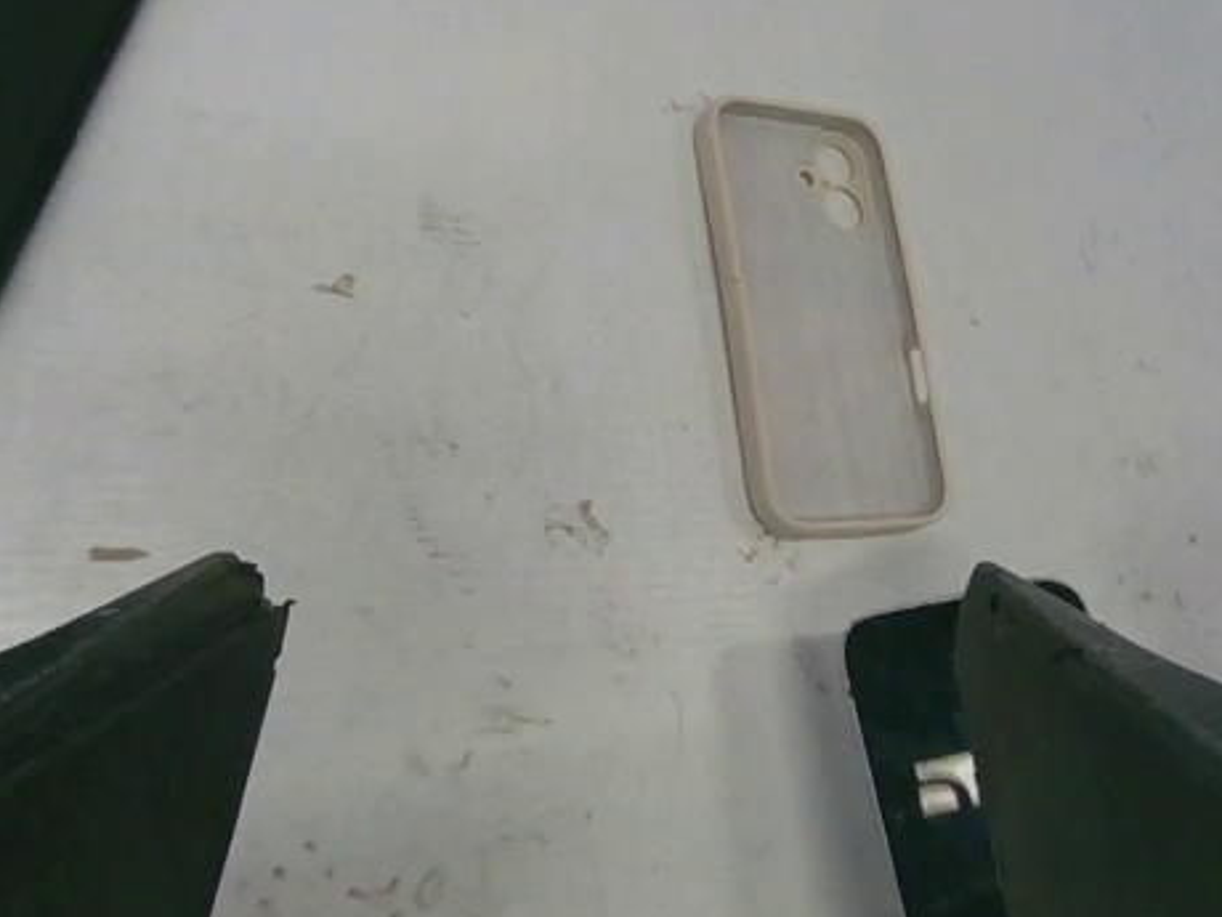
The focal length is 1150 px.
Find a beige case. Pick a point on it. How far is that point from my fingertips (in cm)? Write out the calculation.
Where the fingertips would meet: at (604, 581), depth ≈ 14.9 cm
Beige case: at (819, 314), depth ≈ 39.4 cm
Ahead = object depth − fingertip depth = 39.4 − 14.9 = 24.5 cm
Right of the fingertips ≈ 6.5 cm
Down from the fingertips ≈ -6.3 cm
Straight-line distance = √(ahead² + right² + down²) = √(24.5² + 6.5² + (-6.3)²) = 26.1 cm
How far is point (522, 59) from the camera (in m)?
0.36
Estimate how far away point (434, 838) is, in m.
0.29
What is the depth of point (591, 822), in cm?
31.2
